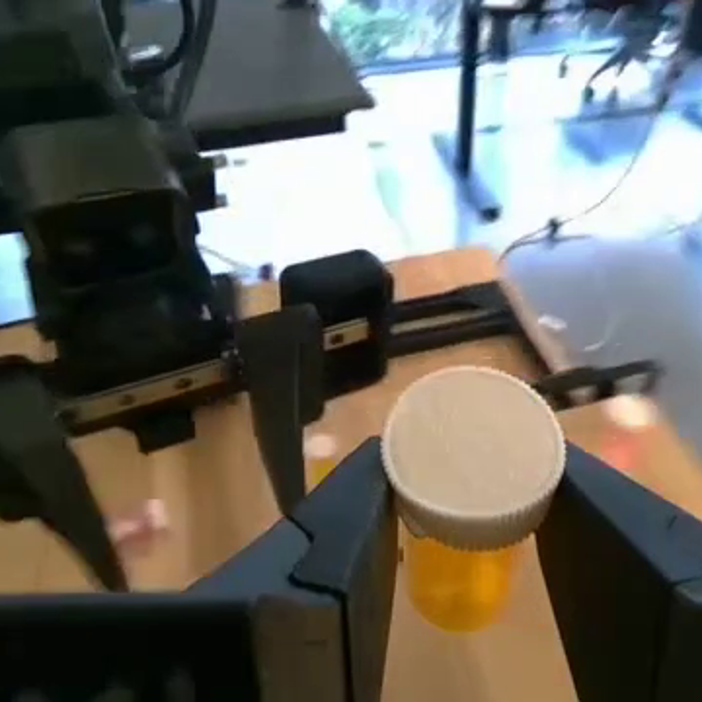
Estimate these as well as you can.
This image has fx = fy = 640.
Seen from the camera, the white cap at (472,449) lies at a depth of 8.8 cm.
A gripper closing on the white cap at (472,449) needs an opening of about 2.5 cm.
